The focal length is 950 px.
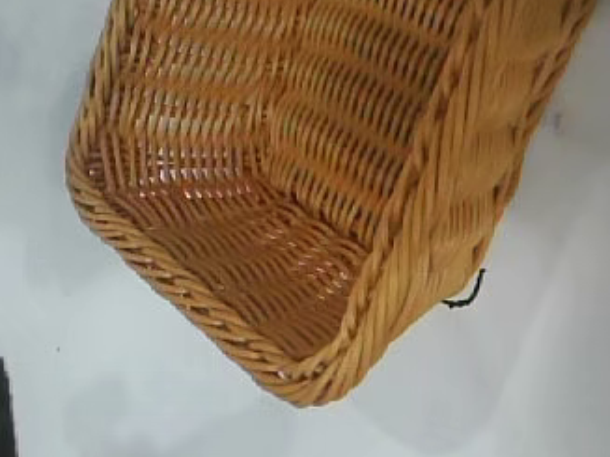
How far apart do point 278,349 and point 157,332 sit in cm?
22.0

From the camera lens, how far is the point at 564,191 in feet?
1.16

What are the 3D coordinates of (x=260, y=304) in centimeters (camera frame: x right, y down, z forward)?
(-1.7, 2.8, 35.0)

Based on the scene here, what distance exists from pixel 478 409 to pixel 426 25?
157 mm

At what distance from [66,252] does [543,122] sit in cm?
33.3

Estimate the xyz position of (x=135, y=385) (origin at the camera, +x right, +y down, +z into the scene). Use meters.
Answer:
(-0.094, 0.087, 0.541)

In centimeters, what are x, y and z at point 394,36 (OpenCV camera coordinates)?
(3.7, -8.1, 39.7)

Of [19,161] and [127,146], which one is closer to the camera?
[127,146]

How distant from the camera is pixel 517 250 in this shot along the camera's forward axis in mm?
369

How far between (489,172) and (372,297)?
6.7 centimetres

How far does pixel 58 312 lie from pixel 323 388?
0.32 meters

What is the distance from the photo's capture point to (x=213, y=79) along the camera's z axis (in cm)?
42.5

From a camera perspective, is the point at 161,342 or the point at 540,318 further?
the point at 161,342

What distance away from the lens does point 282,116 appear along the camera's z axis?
43.9 cm

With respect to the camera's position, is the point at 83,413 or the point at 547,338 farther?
the point at 83,413

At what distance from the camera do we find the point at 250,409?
1.561 ft

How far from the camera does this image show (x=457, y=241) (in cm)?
33.2

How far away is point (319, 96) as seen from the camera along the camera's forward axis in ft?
1.39

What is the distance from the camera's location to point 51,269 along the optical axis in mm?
600

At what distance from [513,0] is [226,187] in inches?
7.76

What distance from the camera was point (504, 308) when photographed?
37.3cm
